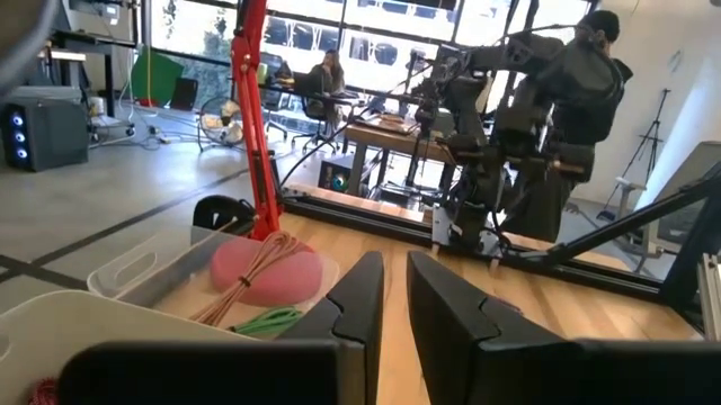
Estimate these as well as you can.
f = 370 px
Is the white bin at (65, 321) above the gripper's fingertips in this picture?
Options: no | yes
no
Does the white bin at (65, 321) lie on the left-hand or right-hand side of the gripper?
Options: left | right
left
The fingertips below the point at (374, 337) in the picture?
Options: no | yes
no
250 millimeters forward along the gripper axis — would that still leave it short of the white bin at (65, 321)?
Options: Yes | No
No
